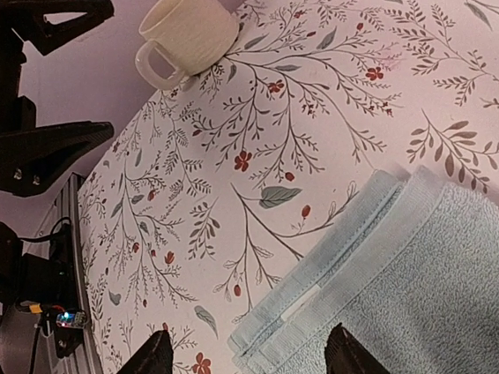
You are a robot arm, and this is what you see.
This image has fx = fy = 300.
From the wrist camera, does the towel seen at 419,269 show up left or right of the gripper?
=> Right.
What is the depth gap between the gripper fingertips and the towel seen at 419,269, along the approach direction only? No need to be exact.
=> ~3 cm.
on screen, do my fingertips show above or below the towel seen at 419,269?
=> Below.
